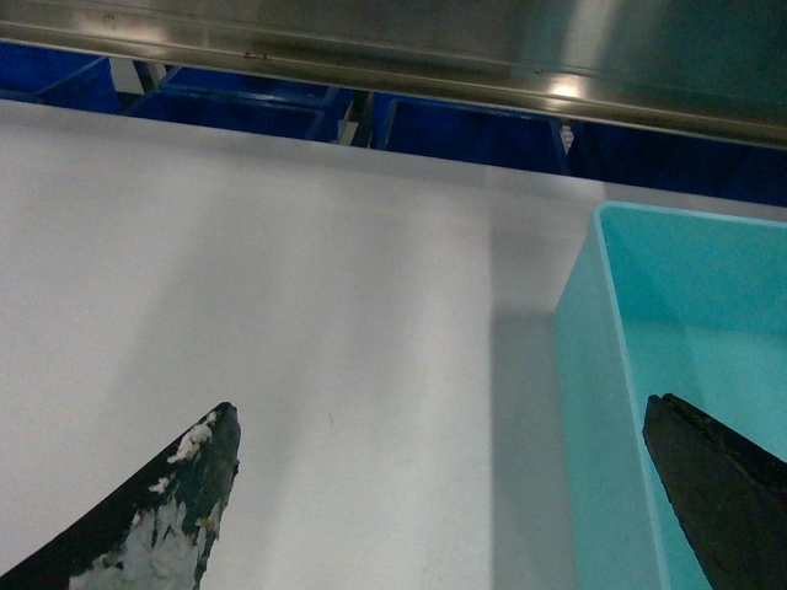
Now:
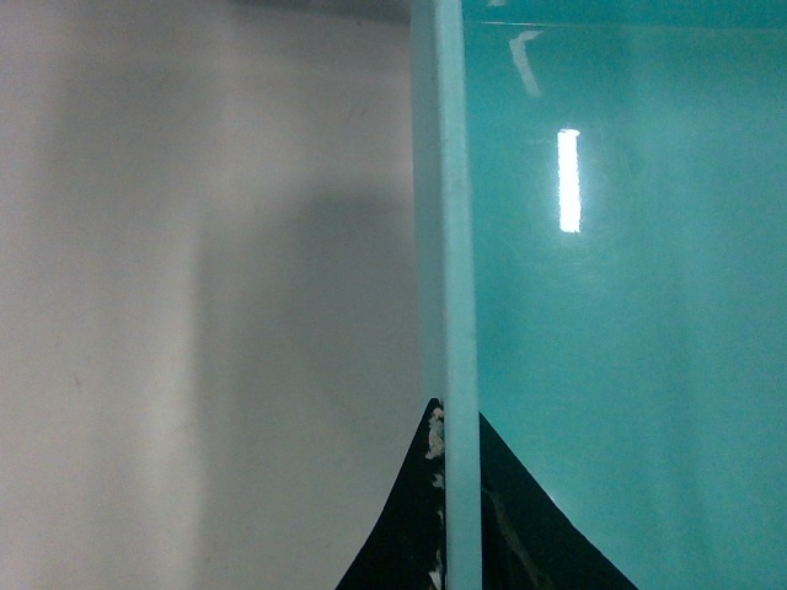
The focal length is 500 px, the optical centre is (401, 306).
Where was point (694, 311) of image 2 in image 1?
out of view
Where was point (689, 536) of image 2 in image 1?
out of view
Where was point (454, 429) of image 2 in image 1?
moved
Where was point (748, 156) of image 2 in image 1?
out of view
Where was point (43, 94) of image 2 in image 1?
[320, 240]
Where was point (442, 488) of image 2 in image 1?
on the gripper
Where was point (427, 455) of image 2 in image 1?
on the gripper
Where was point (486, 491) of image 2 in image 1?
on the gripper
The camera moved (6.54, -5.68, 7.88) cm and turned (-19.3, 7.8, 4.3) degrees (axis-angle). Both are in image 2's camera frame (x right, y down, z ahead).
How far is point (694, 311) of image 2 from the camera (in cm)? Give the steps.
Same point in image 1: out of view, so can't triangulate
Depth by eye ~ 16.7 cm
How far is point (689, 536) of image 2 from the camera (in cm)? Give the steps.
Same point in image 1: out of view, so can't triangulate
Depth by eye ~ 15.7 cm
